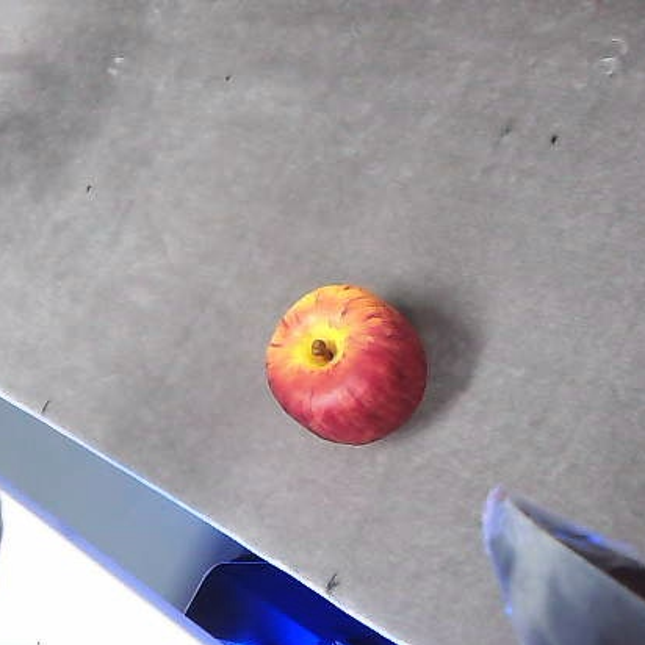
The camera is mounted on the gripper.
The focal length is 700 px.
- Grasp planning: width of the apple near (346,363) (millimetres)? Roughly is fine. Leave out the unit.
= 73
